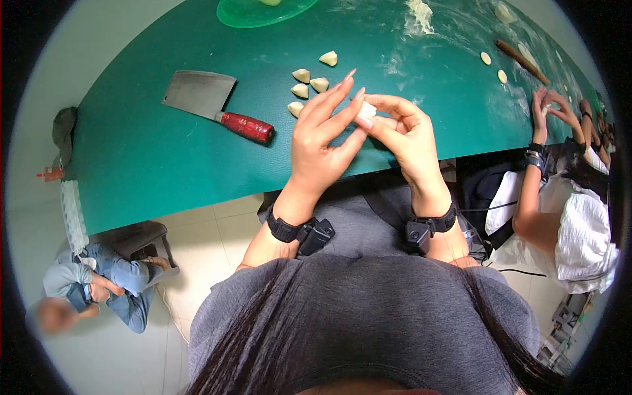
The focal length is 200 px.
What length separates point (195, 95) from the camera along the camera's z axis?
29.4 centimetres

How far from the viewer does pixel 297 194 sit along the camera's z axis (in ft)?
0.872

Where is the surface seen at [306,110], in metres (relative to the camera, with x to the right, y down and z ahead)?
(-0.010, -0.103, 0.226)

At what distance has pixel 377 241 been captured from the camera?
325mm

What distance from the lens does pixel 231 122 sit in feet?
0.893

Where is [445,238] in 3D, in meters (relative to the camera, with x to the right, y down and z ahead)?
(0.198, 0.062, 0.258)

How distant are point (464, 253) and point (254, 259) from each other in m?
0.361

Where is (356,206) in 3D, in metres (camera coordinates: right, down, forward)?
(0.093, 0.019, 0.451)

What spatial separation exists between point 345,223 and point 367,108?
19.7 centimetres

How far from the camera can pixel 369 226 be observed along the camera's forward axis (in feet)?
1.092

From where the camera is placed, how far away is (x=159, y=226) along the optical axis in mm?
1009

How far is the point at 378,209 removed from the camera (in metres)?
0.427

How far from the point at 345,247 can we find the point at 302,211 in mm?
108

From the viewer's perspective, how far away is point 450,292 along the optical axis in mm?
164

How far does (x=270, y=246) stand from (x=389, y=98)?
275 mm

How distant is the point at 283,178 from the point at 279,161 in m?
0.027

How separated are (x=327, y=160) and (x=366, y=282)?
0.148 m

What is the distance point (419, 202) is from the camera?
0.254 m
